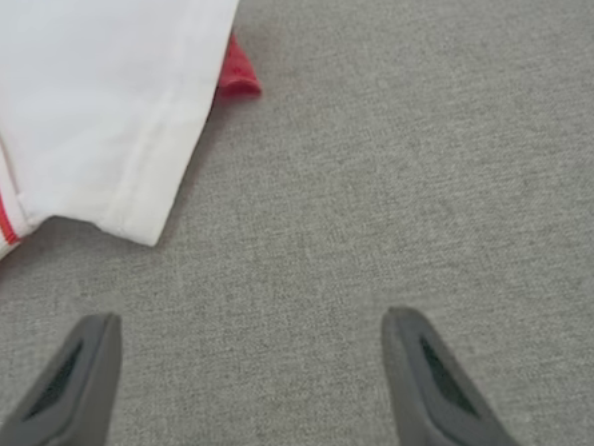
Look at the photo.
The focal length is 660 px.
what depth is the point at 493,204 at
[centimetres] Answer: 18.9 cm
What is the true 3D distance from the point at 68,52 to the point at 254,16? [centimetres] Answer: 10.2 cm
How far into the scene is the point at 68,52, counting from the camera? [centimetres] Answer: 22.0 cm
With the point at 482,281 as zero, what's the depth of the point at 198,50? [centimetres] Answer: 4.9 cm
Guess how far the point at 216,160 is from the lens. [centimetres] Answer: 22.3 cm
